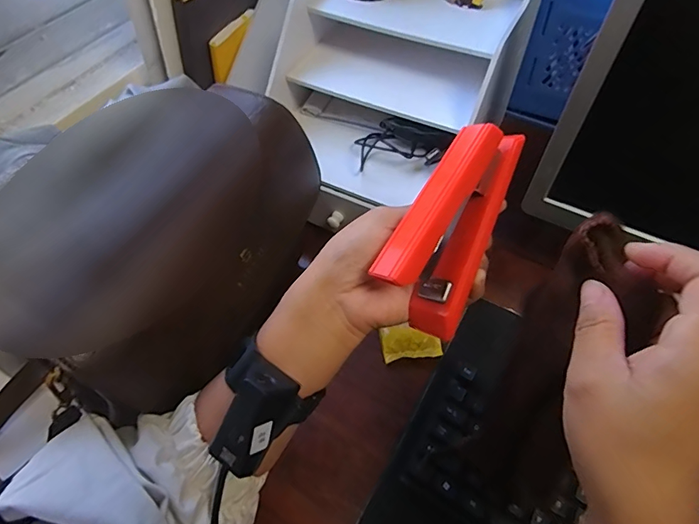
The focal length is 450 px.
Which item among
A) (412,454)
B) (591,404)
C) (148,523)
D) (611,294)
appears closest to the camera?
(591,404)

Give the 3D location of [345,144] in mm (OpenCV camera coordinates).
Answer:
(-5, -139, 523)

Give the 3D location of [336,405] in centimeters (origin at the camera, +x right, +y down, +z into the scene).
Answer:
(-1.3, 14.2, 44.5)

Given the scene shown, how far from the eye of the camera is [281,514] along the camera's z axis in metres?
0.39

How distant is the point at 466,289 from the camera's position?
0.908 ft

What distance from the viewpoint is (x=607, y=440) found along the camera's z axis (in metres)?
0.19

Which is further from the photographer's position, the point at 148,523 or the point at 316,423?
the point at 316,423

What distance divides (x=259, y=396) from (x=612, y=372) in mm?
176

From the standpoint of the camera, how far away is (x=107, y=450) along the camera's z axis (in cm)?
27.9

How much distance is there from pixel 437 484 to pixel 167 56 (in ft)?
1.72

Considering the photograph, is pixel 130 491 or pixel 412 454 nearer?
pixel 130 491

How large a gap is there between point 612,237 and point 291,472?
0.33 metres

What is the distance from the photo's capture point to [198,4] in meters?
0.48

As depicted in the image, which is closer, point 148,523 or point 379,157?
point 148,523

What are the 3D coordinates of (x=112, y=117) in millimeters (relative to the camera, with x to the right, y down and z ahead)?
(-232, -142, 435)

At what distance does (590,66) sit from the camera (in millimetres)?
352

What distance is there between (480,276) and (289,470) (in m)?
0.26

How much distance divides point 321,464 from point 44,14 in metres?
0.57

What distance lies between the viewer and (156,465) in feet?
0.97

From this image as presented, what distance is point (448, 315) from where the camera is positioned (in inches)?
10.85

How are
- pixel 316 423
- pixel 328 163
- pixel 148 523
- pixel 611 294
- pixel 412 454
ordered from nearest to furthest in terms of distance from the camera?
pixel 611 294 → pixel 148 523 → pixel 412 454 → pixel 316 423 → pixel 328 163

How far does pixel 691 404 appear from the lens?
0.18 metres

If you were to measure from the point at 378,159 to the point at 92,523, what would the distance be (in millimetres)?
411
